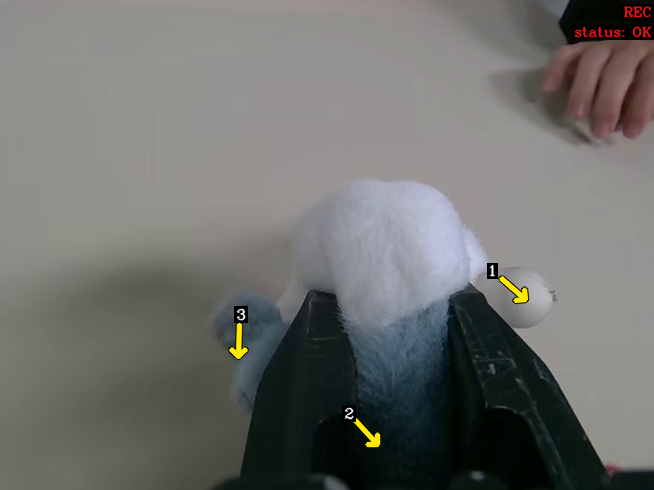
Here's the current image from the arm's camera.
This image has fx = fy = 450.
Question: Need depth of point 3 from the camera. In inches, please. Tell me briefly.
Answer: Point 3 has a depth from the camera of 3.8 inches.

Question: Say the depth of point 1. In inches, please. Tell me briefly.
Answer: Relative to the camera, point 1 sits at a depth of 3.4 inches.

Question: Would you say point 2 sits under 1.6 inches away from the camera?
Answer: nope

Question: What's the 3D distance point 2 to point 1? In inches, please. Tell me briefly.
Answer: Measured point to point, point 2 and point 1 are 1.6 inches apart.

